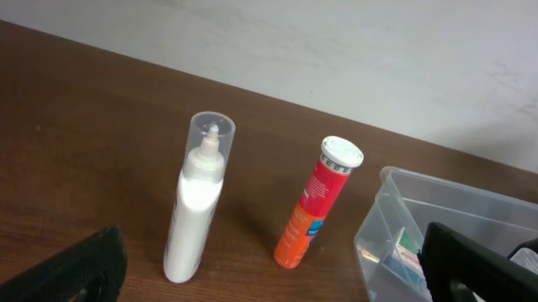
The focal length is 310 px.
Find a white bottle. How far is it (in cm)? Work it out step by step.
Pixel: (213, 127)
Opposite edges: (177, 193), (216, 202)
Span in pixels = √((216 − 177)² + (202 − 193)²) = 40 px
True span ≈ 2.6 cm
Distance = focal length × true span ÷ span in pixels = 310 × 2.6 ÷ 40 = 20.1 cm
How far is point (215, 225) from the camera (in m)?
0.31
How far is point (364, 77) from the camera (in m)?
0.62
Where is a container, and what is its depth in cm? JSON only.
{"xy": [501, 221], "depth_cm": 35.0}
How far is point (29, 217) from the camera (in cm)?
25.5
